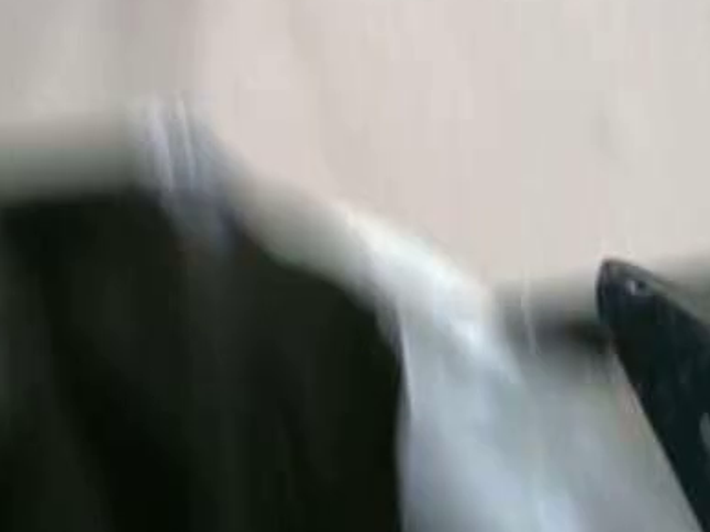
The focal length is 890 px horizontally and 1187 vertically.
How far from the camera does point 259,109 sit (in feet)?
1.948

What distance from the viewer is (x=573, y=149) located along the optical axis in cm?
62.0

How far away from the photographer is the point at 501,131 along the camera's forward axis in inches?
24.05

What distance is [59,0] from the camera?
0.542 m

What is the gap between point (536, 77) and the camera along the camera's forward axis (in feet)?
1.935

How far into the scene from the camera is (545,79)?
0.592m

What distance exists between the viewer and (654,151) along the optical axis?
62.4 centimetres

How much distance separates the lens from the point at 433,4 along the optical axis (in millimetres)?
560

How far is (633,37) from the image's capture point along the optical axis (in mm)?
579

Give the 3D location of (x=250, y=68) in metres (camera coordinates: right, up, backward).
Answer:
(-0.068, 0.096, -0.576)

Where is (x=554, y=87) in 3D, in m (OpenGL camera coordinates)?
(0.122, 0.085, -0.594)
